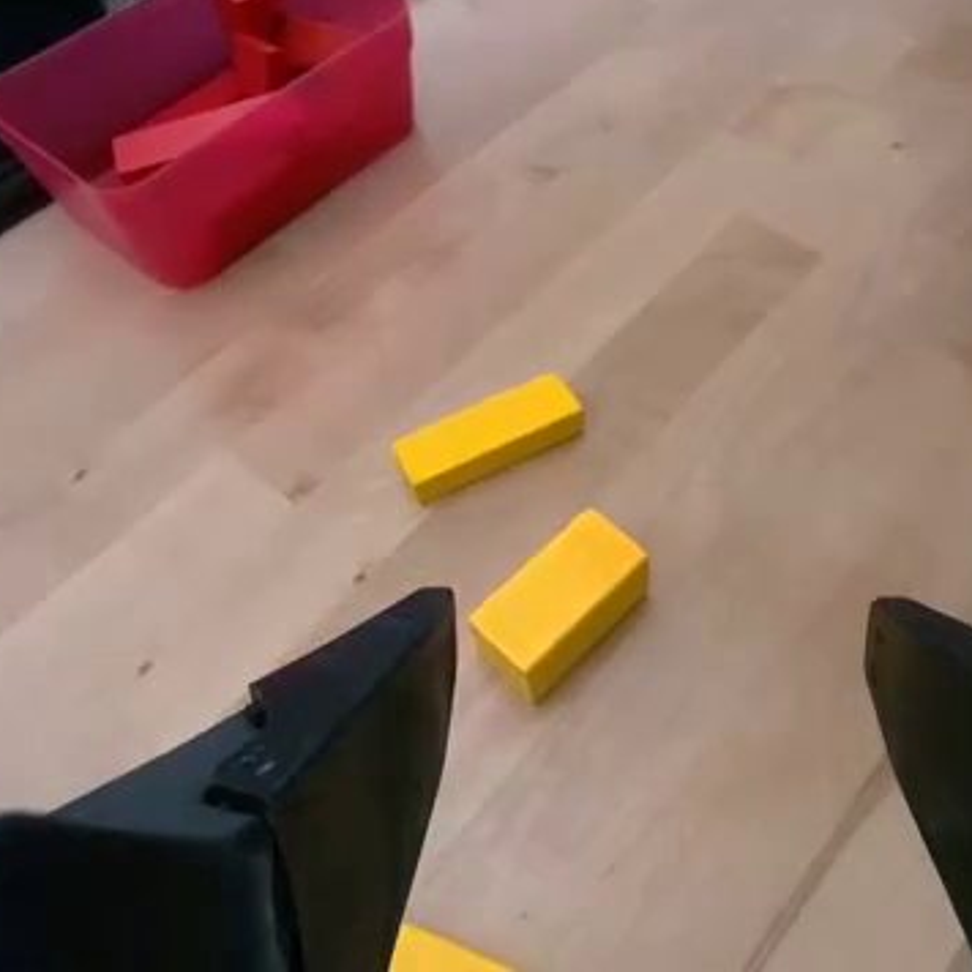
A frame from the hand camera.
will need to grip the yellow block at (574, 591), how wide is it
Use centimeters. 3.7 centimeters
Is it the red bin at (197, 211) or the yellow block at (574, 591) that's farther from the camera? the red bin
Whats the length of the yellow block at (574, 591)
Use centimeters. 6.2 centimeters
